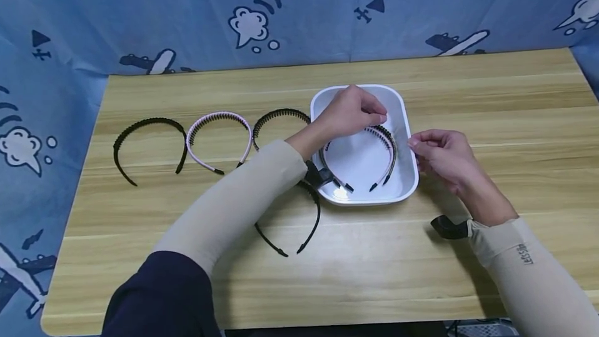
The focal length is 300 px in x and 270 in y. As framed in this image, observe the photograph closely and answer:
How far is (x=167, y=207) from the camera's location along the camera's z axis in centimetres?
53.9

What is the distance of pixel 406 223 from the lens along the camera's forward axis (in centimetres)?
49.8

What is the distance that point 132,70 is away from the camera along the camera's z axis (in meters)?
0.661

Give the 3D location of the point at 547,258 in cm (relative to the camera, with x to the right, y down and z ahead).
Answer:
(30.0, 12.1, 35.0)

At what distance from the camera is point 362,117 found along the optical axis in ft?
1.468

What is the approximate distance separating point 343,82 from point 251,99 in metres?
0.199

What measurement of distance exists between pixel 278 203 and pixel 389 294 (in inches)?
9.52

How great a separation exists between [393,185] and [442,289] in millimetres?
192

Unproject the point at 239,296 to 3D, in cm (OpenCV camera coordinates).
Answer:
(-9.2, 21.8, 46.2)

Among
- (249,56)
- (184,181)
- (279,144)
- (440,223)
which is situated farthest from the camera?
(249,56)

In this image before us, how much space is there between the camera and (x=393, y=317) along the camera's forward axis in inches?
17.27

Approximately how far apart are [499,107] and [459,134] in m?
0.212

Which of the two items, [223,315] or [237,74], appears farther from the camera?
[237,74]

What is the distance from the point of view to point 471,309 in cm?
43.7

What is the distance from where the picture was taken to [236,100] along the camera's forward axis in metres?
0.618

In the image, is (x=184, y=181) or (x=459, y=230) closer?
(x=459, y=230)

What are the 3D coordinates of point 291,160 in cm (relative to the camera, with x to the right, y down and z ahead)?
(-1.0, -1.2, 38.8)

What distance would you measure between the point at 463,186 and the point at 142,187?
0.539m

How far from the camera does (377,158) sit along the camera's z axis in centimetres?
54.4

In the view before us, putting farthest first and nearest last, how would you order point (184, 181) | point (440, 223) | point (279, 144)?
point (184, 181)
point (440, 223)
point (279, 144)

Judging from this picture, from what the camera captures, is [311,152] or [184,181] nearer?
[311,152]

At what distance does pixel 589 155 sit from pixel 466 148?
0.277 m

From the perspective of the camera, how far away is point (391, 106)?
1.838ft
